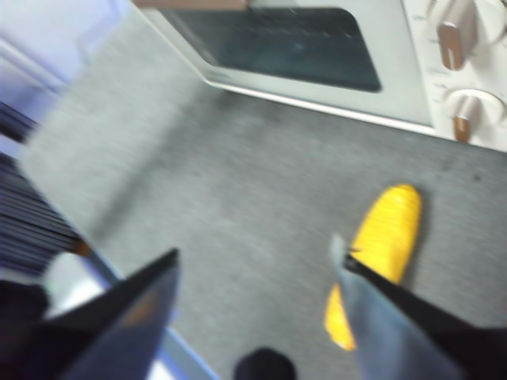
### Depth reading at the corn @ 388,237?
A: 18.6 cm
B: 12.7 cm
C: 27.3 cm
C

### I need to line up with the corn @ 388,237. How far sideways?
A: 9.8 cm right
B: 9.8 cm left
A

